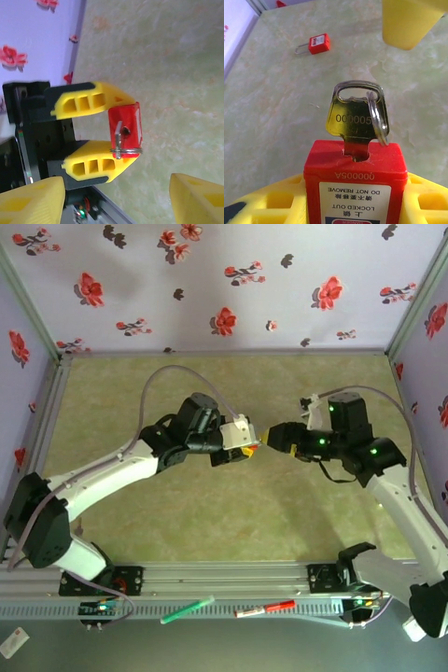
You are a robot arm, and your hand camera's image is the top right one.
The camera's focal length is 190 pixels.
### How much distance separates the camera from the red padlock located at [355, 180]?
In camera coordinates, the red padlock located at [355, 180] has a depth of 6.9 centimeters.

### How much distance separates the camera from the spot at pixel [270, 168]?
In camera coordinates, the spot at pixel [270, 168] has a depth of 35.7 centimeters.

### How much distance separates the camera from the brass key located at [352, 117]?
In camera coordinates, the brass key located at [352, 117] has a depth of 7.5 centimeters.

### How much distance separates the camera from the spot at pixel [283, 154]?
In camera coordinates, the spot at pixel [283, 154] has a depth of 36.1 centimeters.

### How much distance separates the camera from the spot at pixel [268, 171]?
In camera coordinates, the spot at pixel [268, 171] has a depth of 35.5 centimeters.

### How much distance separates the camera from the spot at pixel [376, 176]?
In camera coordinates, the spot at pixel [376, 176] has a depth of 6.7 centimeters.

